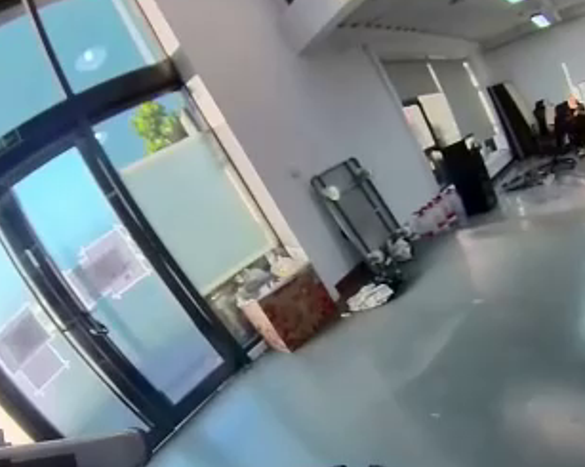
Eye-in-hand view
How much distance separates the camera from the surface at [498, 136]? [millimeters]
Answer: That's 5549 mm.
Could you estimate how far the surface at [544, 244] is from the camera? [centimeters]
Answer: It's about 150.5 cm away.
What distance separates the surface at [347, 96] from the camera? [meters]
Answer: 3.236 m from the camera.
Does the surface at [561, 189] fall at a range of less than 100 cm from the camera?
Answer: No
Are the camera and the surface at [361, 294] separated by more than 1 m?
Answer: Yes
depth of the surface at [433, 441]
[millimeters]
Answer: I'd say 727 mm.
